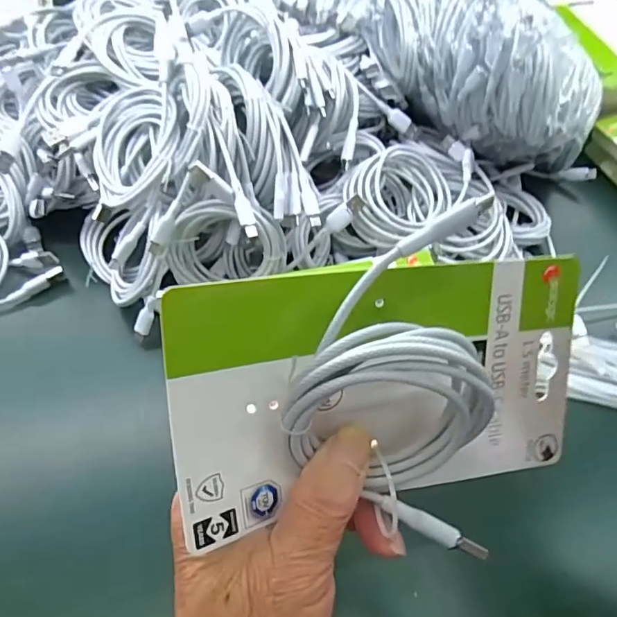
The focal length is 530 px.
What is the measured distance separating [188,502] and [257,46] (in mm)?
371

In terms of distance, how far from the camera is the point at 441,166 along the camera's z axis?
468mm

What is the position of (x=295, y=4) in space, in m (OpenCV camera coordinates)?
(-0.012, -0.295, 0.518)

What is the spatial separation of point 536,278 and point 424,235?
0.070 metres

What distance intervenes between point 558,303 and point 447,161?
0.264 m

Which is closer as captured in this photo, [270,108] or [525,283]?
[525,283]

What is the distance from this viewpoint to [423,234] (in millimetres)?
191

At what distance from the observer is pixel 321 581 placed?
0.627 feet

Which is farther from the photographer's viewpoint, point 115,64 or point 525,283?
point 115,64

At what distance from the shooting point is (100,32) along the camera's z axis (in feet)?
1.359

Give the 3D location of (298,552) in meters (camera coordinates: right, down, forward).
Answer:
(-0.004, 0.087, 0.191)

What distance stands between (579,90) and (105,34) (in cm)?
38.7

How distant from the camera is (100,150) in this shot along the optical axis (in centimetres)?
40.3

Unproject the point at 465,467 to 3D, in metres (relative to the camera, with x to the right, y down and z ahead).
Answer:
(0.071, 0.072, 0.240)

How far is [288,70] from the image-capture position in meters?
0.397

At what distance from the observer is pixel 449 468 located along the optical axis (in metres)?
0.240

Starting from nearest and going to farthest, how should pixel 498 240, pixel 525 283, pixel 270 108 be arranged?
pixel 525 283 → pixel 270 108 → pixel 498 240

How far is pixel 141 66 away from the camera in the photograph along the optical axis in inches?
16.67

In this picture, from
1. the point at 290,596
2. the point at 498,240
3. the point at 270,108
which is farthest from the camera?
the point at 498,240

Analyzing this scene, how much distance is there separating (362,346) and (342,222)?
22.5cm

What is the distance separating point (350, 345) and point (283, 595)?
0.090m

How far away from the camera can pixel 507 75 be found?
387mm

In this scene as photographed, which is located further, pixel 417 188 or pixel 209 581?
pixel 417 188
